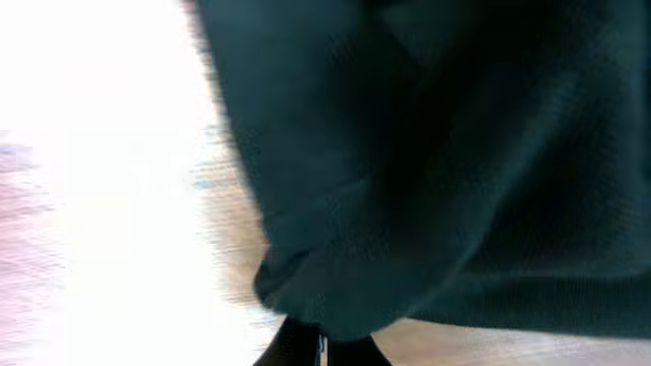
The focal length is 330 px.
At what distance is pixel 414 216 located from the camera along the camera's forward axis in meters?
0.087

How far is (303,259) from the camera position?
0.302 feet

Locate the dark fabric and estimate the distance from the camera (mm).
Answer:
[427, 174], 85 mm

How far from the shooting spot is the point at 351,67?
8.1 centimetres

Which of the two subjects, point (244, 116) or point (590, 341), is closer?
point (244, 116)

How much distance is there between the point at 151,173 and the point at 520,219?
10.0 cm

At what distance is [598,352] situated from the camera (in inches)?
4.39

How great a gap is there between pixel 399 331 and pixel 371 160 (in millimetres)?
56

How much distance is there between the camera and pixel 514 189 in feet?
0.290

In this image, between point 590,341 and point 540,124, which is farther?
point 590,341

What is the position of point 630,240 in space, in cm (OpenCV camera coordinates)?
(8.0, 1.5, 8.6)

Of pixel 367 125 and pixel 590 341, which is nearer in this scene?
pixel 367 125

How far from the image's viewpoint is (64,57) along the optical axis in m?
0.076

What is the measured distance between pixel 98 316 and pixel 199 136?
6.1cm

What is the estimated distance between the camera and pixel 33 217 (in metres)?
0.085

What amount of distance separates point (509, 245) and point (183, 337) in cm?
9.8

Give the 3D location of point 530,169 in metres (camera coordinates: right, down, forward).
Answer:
(0.054, -0.004, 0.087)

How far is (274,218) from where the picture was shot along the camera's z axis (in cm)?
8.9
